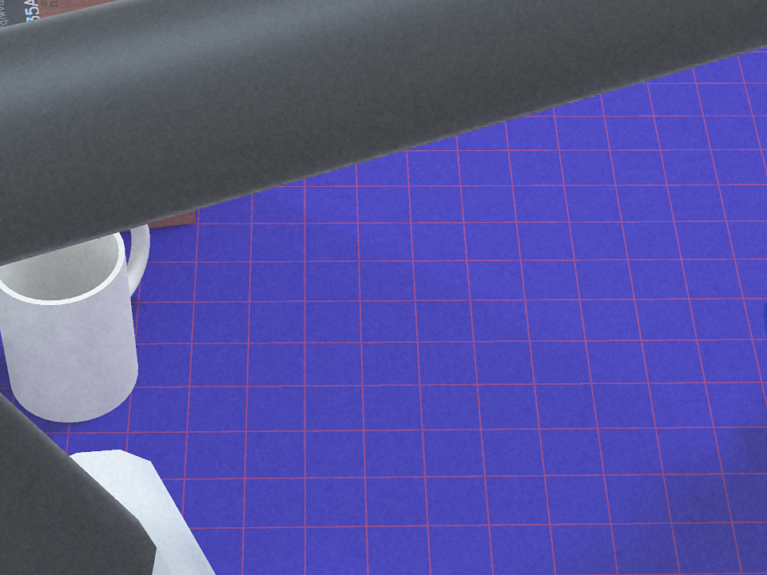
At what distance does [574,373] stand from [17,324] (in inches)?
11.85

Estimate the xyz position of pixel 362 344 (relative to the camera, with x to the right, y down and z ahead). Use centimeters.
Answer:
(-1.2, 3.2, 103.1)

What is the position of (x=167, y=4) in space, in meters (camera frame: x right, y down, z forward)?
(-0.067, -0.088, 0.578)

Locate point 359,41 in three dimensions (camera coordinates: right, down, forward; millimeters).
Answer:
(-8, -77, 587)

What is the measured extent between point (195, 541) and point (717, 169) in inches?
19.21

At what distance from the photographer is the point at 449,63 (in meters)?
0.601

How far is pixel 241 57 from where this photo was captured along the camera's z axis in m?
0.572

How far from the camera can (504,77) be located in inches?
24.21

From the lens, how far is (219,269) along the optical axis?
3.501 ft

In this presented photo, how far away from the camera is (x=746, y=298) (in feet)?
3.482

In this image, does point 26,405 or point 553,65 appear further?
point 26,405

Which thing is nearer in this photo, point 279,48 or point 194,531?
point 279,48

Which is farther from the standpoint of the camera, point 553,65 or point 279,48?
point 553,65

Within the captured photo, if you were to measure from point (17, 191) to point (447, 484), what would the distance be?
46.1cm

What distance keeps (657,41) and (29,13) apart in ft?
1.396

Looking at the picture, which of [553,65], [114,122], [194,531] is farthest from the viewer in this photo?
[194,531]

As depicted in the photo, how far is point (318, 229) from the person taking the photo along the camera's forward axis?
3.579ft

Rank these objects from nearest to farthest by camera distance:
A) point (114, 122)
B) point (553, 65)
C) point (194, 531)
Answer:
point (114, 122)
point (553, 65)
point (194, 531)

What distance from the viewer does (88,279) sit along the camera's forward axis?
1002 millimetres

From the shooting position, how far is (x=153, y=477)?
2.607ft

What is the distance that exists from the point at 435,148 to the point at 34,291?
0.900 ft

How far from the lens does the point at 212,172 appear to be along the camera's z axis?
0.577 m

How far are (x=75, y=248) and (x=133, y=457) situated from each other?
0.220 metres
